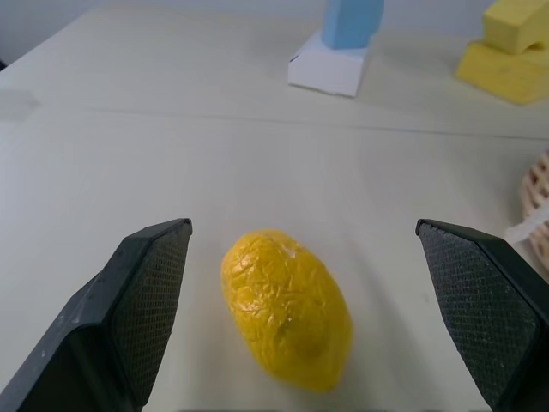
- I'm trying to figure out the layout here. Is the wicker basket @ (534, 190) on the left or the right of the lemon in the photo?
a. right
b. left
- a. right
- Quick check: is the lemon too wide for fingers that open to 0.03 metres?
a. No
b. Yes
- b. Yes
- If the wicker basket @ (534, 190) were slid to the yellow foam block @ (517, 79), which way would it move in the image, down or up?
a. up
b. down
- a. up
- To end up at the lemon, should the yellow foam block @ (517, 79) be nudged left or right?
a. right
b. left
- b. left
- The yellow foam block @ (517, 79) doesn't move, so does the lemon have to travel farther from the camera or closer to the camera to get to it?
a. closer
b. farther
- b. farther
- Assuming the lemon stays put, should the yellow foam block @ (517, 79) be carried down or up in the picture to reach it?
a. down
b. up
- a. down
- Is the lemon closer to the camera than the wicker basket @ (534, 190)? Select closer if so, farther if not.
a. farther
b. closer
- b. closer
